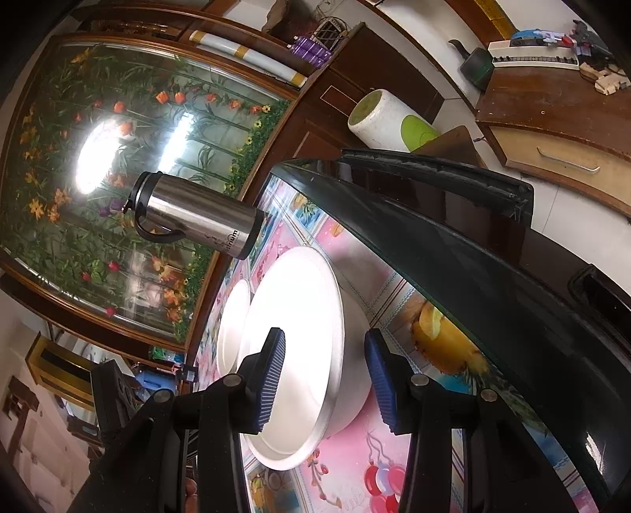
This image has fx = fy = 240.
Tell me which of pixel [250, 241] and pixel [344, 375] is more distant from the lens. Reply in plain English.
I'd go with pixel [250, 241].

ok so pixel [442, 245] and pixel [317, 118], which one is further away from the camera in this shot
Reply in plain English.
Pixel [317, 118] is further away.

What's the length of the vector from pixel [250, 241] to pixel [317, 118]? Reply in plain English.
Just about 39.2 inches.

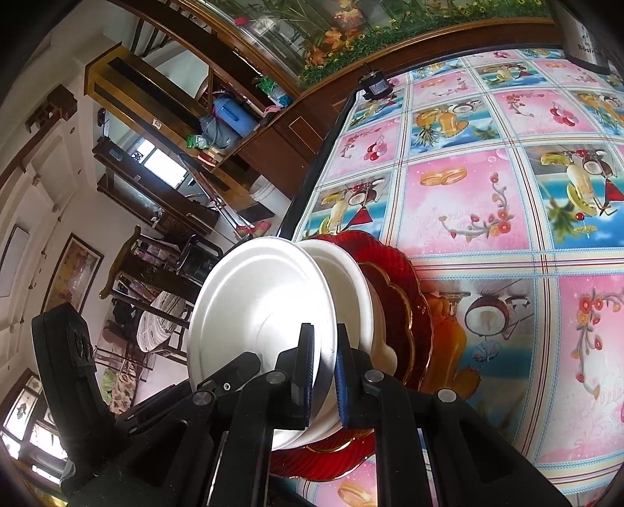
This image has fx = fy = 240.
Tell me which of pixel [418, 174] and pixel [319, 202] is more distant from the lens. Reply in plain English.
I'd go with pixel [319, 202].

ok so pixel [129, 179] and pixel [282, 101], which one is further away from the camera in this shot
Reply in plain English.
Pixel [129, 179] is further away.

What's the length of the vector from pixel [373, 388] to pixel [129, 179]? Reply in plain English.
Just about 155.6 inches.

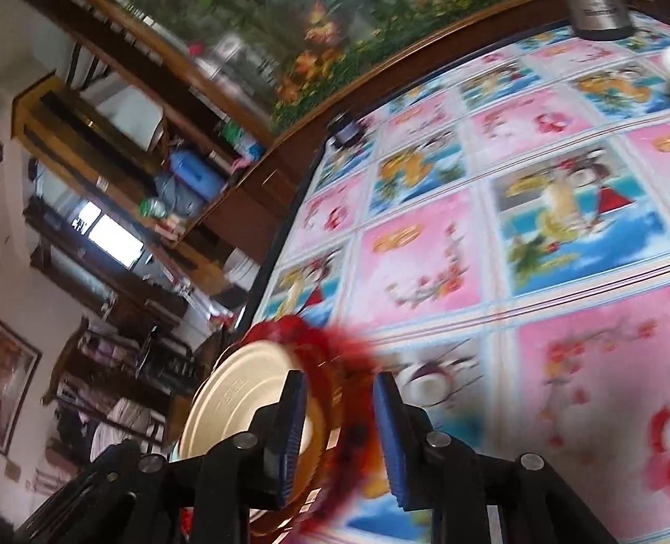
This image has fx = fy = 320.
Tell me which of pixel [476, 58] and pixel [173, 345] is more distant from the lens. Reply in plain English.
I'd go with pixel [173, 345].

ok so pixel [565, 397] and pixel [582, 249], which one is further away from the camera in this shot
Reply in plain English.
Pixel [582, 249] is further away.

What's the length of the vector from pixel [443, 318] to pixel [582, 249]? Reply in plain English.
Just about 4.3 inches.

